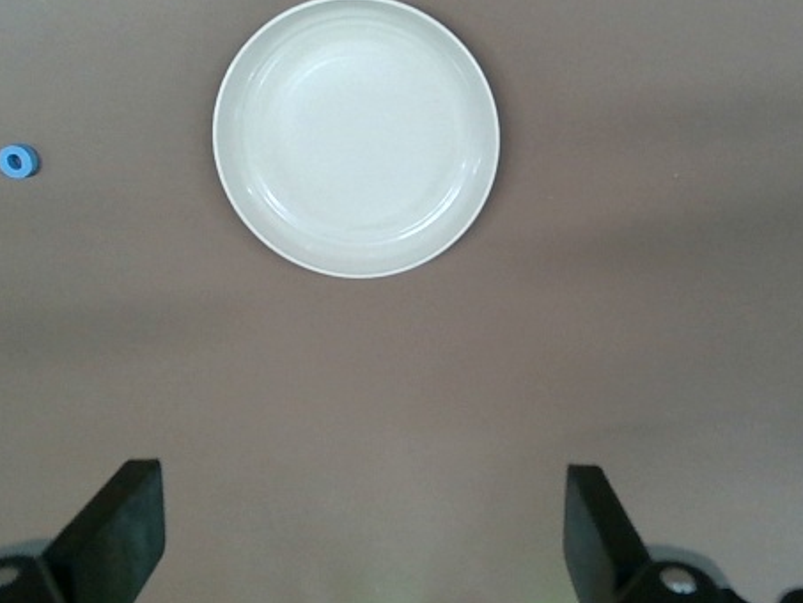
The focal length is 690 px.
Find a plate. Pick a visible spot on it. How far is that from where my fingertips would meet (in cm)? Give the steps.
Where the fingertips would meet: pixel (370, 479), depth ≈ 16.4 cm
Plate: pixel (358, 116), depth ≈ 48.7 cm
Ahead = object depth - fingertip depth = 48.7 - 16.4 = 32.3 cm
Right of the fingertips ≈ -2.9 cm
Down from the fingertips ≈ -14.0 cm
Straight-line distance = √(ahead² + right² + down²) = √(32.3² + (-2.9)² + (-14.0)²) = 35.3 cm
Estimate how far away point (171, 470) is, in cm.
59.5
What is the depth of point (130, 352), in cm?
55.7
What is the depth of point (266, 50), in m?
0.464
